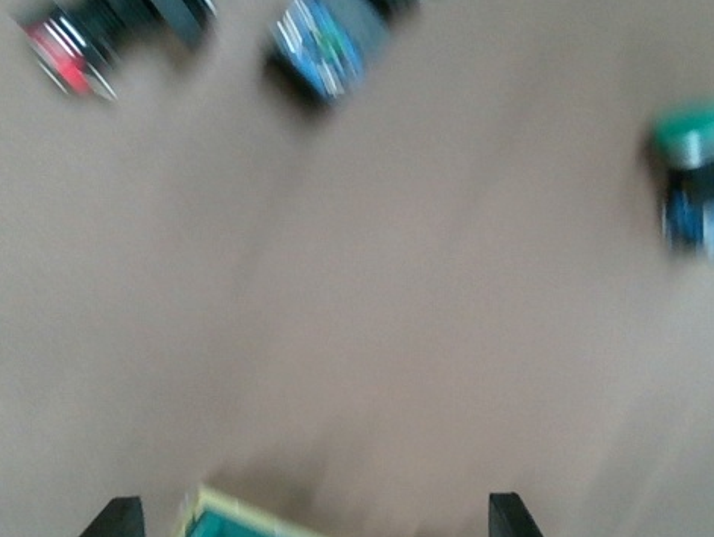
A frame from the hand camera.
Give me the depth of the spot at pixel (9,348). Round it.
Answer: 23 cm
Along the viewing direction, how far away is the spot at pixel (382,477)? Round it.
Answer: 30 cm
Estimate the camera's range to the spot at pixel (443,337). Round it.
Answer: 30 cm
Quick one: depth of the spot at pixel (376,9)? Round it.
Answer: 24 cm
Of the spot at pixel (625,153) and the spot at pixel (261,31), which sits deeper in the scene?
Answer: the spot at pixel (625,153)
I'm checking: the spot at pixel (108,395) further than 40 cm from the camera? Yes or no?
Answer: no
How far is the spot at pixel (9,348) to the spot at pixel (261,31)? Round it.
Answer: 17 cm
